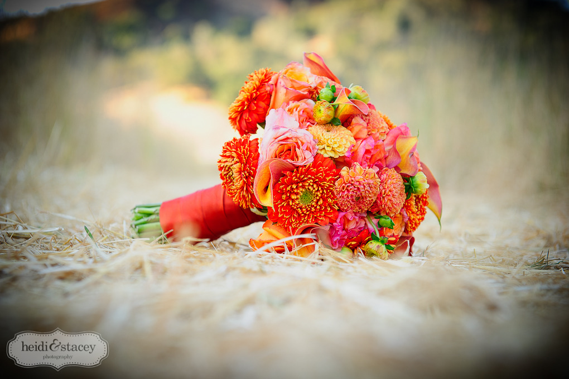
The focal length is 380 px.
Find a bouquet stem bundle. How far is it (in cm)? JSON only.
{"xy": [193, 216], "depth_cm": 47.7}
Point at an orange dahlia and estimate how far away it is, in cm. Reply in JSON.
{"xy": [305, 195], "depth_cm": 38.8}
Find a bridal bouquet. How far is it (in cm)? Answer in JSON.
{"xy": [308, 171], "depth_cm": 38.2}
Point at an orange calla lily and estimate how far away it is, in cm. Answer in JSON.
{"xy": [293, 241], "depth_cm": 40.8}
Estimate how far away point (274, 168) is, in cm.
38.0
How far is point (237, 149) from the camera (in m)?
0.41
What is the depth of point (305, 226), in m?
0.39
